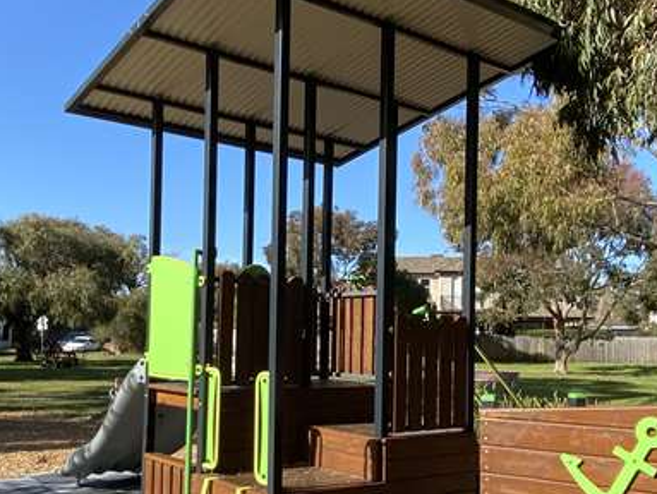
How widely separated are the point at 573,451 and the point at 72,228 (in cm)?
4236

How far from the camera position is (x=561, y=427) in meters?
3.08

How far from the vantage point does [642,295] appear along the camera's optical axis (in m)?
35.4

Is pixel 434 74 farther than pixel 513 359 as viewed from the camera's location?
No

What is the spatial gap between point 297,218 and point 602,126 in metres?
32.3

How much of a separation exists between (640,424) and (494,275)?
32.7 metres

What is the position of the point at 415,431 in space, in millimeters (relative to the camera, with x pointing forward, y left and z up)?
(4832, -580, -1228)

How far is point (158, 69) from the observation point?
6.05m

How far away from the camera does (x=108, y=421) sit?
7.20m

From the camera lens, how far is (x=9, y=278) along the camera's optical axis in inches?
1432

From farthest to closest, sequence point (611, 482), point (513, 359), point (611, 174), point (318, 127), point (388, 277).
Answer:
1. point (513, 359)
2. point (611, 174)
3. point (318, 127)
4. point (388, 277)
5. point (611, 482)

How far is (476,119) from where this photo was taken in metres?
5.72

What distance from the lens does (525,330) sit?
161ft

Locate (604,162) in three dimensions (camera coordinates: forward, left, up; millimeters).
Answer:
(14689, -5391, 1630)

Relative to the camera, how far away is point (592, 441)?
2.99 m

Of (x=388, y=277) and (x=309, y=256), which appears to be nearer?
(x=388, y=277)

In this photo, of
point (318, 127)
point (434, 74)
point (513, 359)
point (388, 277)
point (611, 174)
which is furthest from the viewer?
point (513, 359)

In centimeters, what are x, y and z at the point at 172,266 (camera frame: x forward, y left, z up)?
(507, 107, -14)

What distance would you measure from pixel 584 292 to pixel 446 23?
30322 millimetres

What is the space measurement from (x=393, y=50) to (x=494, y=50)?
0.94 m

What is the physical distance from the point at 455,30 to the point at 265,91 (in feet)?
6.66

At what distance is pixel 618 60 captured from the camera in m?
7.08

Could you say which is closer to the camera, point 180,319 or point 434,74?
point 180,319
